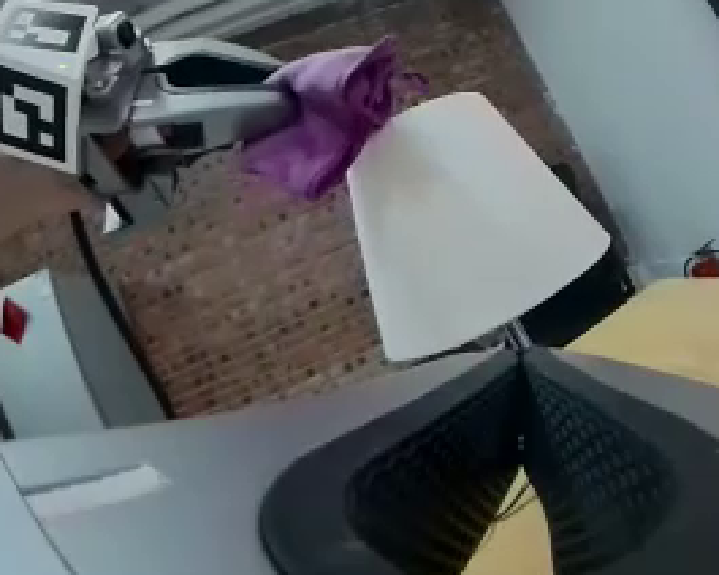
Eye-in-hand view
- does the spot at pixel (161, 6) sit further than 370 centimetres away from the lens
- no
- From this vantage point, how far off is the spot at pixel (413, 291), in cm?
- about 29.1 centimetres
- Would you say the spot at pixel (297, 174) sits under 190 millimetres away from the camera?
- no
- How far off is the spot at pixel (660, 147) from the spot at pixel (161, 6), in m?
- about 2.524 metres
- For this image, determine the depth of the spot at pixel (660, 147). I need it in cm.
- about 134.7 centimetres
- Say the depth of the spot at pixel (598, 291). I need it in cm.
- about 156.2 centimetres
